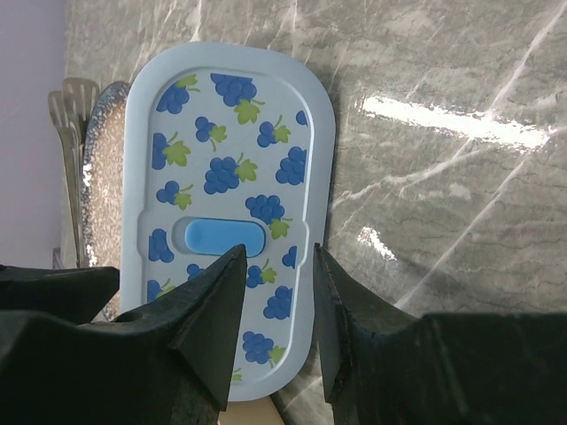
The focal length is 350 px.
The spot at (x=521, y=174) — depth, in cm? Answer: 12.2 cm
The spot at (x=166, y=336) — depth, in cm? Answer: 6.1 cm
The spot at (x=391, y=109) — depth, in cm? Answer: 15.7 cm
